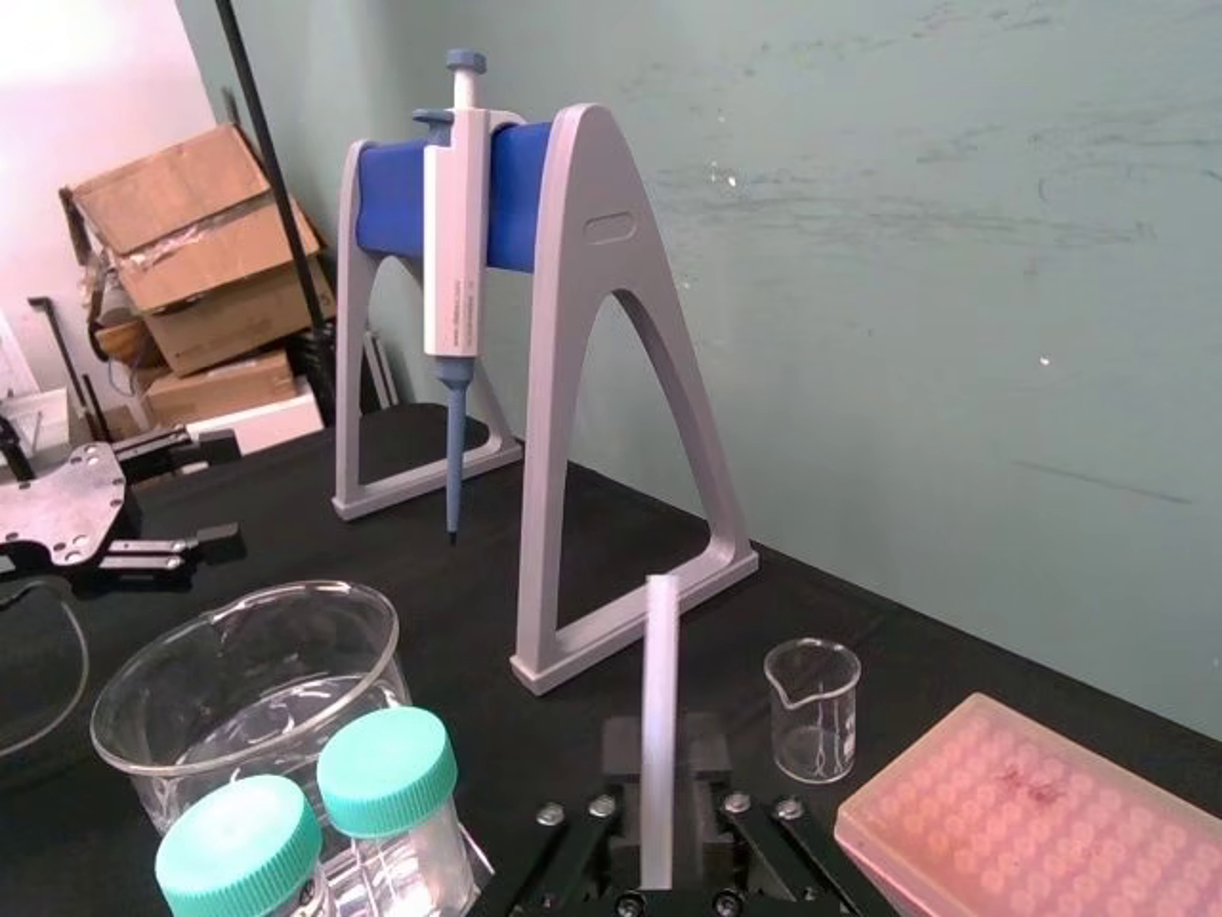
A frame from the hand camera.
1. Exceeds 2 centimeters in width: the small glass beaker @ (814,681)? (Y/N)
Y
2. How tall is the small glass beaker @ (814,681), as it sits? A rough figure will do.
5 centimeters
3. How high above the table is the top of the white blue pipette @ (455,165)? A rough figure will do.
29 centimeters
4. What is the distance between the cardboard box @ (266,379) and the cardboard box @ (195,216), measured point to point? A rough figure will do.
36 centimeters
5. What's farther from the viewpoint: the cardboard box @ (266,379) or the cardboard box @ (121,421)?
the cardboard box @ (121,421)
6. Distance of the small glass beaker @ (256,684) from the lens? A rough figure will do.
28 centimeters
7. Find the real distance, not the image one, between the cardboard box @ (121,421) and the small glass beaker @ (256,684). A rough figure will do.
241 centimeters
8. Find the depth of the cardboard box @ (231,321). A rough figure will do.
164 centimeters
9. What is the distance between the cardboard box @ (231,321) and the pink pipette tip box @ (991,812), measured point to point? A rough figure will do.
176 centimeters
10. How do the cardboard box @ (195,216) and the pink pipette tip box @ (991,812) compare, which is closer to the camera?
the pink pipette tip box
